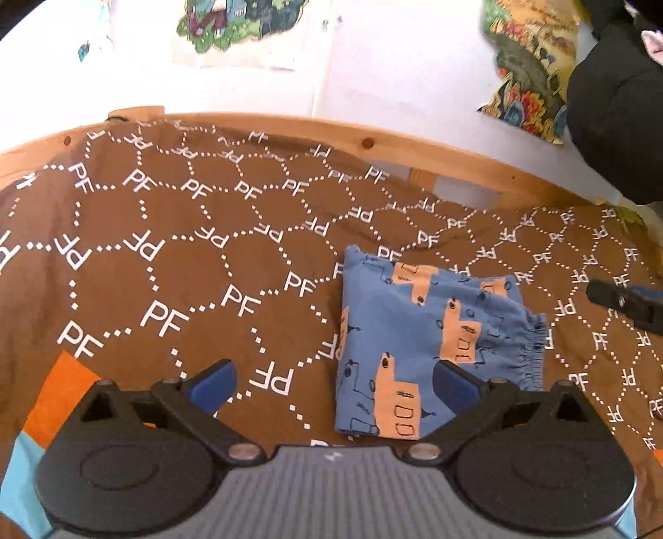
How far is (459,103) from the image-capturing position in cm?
47.5

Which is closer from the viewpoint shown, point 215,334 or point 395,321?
point 215,334

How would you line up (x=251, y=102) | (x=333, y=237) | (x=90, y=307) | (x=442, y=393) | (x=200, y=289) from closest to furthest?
(x=442, y=393) < (x=90, y=307) < (x=200, y=289) < (x=333, y=237) < (x=251, y=102)

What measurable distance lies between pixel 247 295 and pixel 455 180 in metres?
0.424

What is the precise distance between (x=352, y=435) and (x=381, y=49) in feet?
1.917

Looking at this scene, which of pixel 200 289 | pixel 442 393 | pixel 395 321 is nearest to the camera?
pixel 442 393

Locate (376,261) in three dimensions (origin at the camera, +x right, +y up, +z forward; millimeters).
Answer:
(44, 27, 325)

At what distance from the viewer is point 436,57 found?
0.429 m

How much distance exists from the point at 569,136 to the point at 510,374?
602mm

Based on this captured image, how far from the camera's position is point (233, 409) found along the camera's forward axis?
0.667ft

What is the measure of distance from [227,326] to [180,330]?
0.132 feet

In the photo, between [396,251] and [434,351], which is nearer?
[434,351]

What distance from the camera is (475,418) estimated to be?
0.072 m

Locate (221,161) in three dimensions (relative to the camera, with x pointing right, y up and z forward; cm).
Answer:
(-15.1, 16.6, 36.2)

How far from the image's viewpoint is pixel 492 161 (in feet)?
1.554

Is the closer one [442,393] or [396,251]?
[442,393]

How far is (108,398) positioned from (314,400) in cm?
18.2

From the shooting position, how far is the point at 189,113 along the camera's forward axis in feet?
1.426

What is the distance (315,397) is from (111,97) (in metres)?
0.699

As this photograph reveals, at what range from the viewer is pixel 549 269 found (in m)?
0.378

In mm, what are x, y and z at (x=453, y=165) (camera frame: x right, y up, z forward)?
(207, 214, 481)

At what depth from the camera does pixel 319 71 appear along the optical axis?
0.450 m

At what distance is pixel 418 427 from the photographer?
219 millimetres
